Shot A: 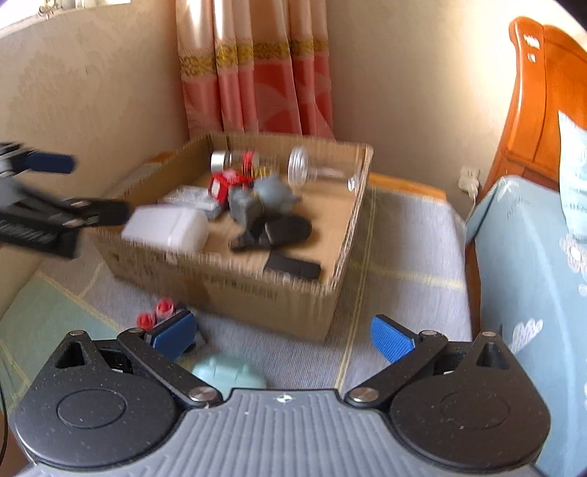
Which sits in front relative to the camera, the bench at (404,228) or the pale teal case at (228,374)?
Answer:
The pale teal case
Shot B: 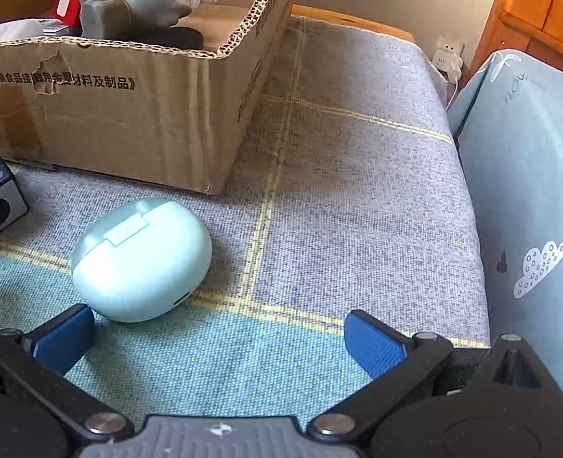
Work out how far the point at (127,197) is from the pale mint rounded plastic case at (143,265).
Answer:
Approx. 0.059 m
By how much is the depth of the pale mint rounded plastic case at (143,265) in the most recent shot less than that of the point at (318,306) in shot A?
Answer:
0.039 m
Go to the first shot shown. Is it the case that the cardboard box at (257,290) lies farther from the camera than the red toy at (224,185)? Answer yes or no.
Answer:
No
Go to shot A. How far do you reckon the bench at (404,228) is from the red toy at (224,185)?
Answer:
Approx. 0.227 m
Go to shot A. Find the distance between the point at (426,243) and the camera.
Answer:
Approx. 0.304 m
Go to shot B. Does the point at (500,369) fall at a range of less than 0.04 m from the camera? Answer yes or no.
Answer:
No
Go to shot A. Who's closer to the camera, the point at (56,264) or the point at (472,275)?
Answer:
The point at (56,264)
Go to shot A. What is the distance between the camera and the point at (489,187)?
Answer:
Approx. 0.772 m
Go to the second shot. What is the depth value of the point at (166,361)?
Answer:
Approx. 0.137 m
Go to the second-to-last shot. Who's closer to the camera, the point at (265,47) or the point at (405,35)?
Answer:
The point at (265,47)
